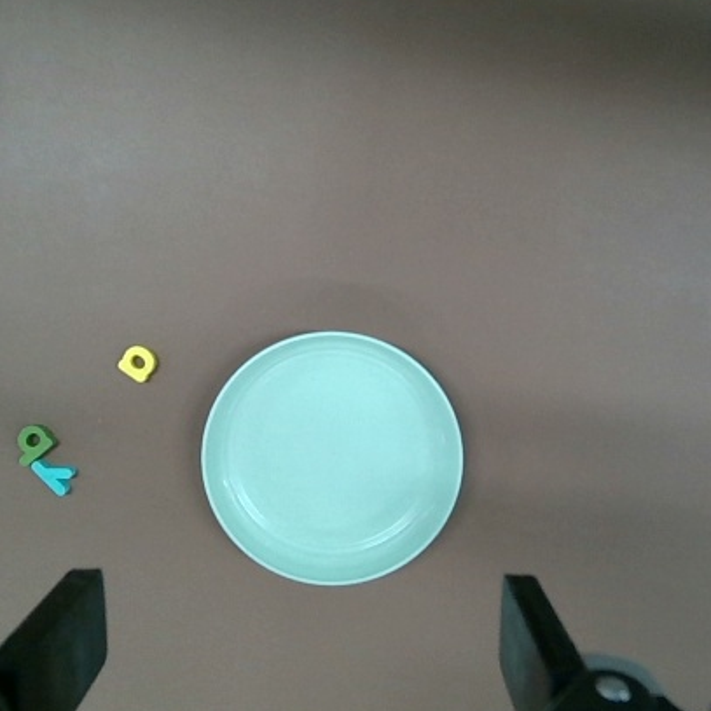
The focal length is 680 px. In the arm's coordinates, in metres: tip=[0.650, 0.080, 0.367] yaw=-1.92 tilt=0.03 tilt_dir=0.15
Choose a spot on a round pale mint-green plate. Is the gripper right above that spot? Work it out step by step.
Round pale mint-green plate: at (332, 444)
Spot straight below the gripper: (342, 378)
Offset right in the image ≈ -0.008 m
Offset up in the image ≈ -0.053 m
Image right, in the arm's axes = (cos(yaw), sin(yaw)) = (cos(-1.92), sin(-1.92)) = (-0.342, -0.940)
Image up, in the arm's axes = (-sin(yaw), cos(yaw)) = (0.940, -0.342)
Move = offset right × image right + offset up × image up = -0.008 × (-0.342, -0.940) + (-0.053) × (0.940, -0.342) = (-0.047, 0.026) m
New position = tip + move = (0.650, 0.080) + (-0.047, 0.026) = (0.603, 0.106) m
Length of the move = √((-0.047)² + 0.026²) = 0.054 m
Lined up (within 0.02 m)? 0.054 ≥ 0.02, so no
